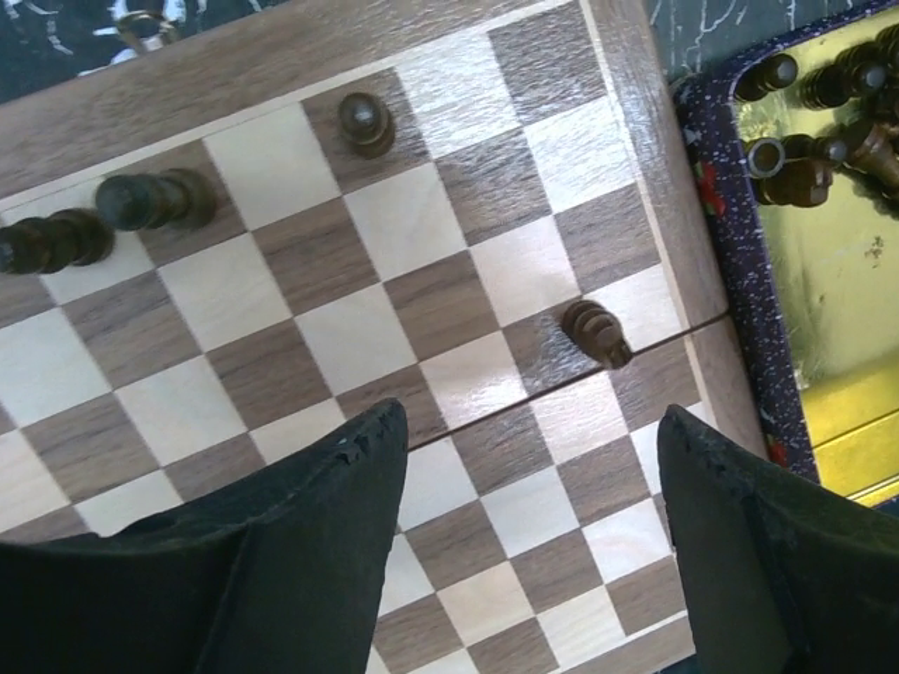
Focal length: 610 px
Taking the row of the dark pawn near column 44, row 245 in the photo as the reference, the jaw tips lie below it.
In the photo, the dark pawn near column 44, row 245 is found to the left of the gripper.
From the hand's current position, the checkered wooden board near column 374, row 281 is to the left.
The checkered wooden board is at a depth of 19.9 cm.
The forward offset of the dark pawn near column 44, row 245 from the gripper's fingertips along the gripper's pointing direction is 3.3 cm.
